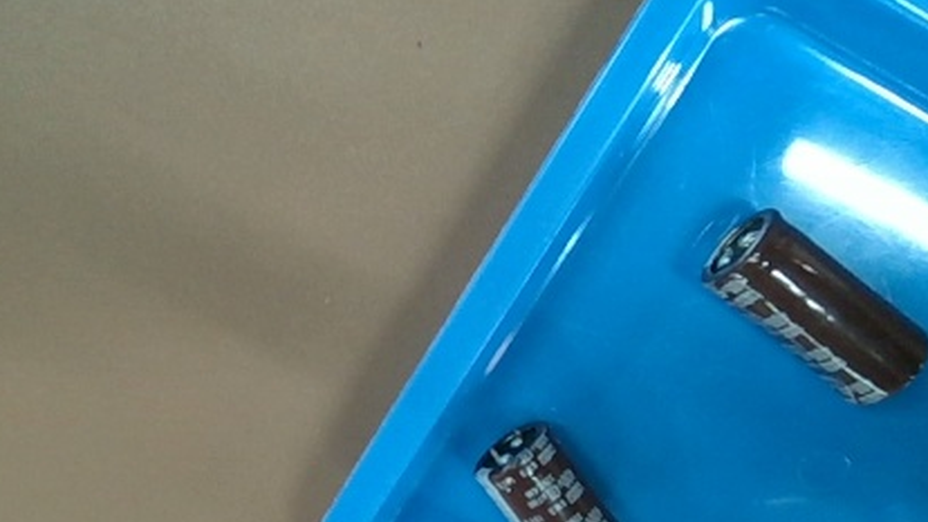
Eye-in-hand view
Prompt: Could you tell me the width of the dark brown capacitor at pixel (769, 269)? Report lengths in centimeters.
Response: About 3 centimeters.

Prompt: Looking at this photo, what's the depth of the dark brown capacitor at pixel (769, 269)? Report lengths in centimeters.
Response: Looks like 25 centimeters.

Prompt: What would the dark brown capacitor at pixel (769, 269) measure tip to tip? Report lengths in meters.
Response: 0.07 meters.

